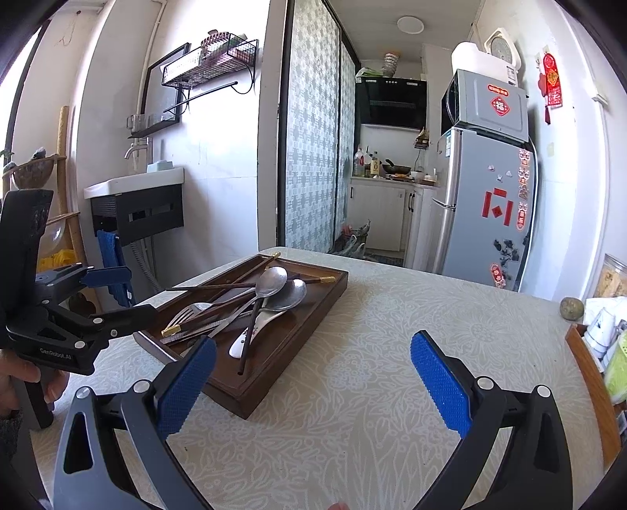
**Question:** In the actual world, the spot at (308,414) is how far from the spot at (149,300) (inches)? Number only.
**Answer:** 12

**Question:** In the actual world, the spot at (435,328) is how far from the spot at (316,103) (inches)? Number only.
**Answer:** 55

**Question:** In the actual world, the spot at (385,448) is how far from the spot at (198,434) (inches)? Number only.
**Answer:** 6

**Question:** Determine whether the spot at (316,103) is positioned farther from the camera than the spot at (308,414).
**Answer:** yes

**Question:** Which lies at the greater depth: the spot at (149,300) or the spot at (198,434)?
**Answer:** spot at (149,300)

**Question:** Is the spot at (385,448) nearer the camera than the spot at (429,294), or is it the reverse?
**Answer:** spot at (385,448)

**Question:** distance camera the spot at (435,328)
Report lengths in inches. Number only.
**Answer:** 12

